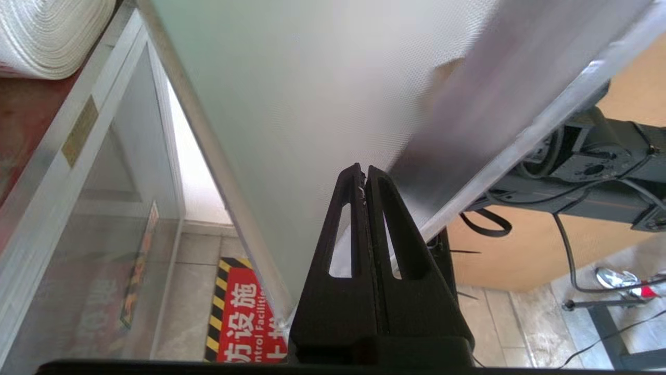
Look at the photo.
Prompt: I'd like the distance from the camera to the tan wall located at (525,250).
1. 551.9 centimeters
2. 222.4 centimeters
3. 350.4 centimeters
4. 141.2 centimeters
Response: 4

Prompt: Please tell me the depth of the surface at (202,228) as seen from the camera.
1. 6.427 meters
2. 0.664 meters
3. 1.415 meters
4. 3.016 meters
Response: 3

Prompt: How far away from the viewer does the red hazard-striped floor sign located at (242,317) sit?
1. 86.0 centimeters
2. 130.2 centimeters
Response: 2

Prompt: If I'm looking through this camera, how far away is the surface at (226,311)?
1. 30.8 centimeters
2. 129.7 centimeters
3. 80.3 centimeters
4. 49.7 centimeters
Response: 2

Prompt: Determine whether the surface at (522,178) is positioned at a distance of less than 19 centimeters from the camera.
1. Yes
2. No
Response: 2

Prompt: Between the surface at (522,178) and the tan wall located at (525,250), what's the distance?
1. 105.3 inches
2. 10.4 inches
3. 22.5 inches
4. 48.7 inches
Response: 4

